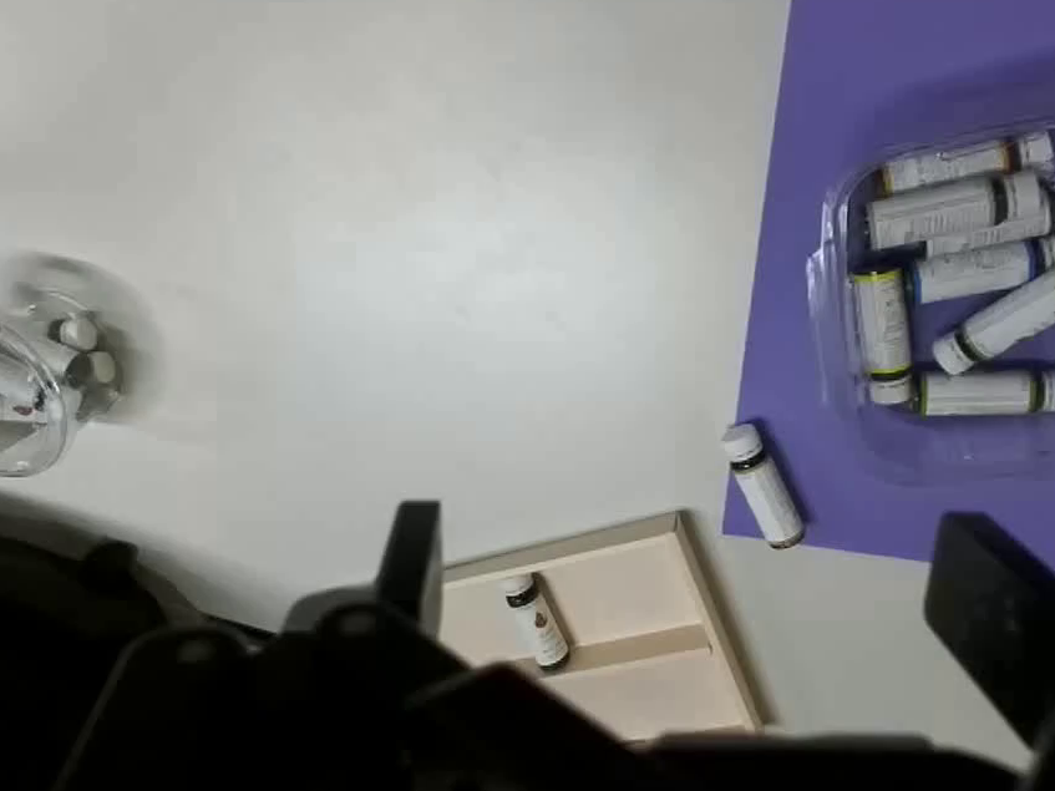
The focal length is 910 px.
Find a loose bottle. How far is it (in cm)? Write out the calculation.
Position in the image: (765, 487)
Edge pixels: (732, 424), (792, 546)
Size in pixels = sqrt((792 - 732)**2 + (546 - 424)**2) = 136 px
True size ~ 8.5 cm
Distance from the camera = focal length * true size / size in pixels = 910 * 8.5 / 136 = 56.9 cm
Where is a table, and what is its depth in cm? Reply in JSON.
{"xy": [823, 648], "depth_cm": 60.9}
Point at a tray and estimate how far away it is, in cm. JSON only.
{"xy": [1014, 440], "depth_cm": 51.9}
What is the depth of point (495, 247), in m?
0.543
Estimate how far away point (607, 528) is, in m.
0.608
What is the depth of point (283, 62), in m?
0.524
